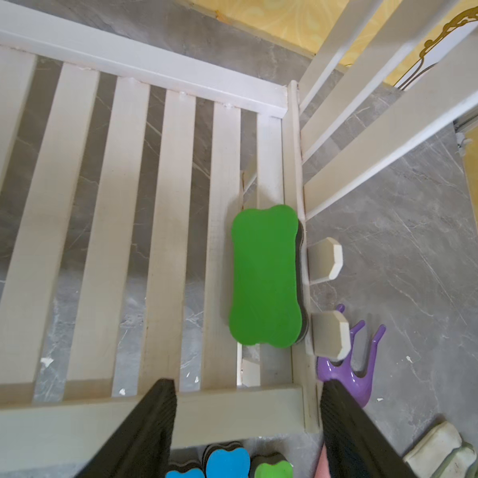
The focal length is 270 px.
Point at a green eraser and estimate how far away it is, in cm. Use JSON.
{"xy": [266, 319], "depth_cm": 13.9}
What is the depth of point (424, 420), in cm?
33.2
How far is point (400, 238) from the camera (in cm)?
40.0
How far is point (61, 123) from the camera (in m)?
0.15
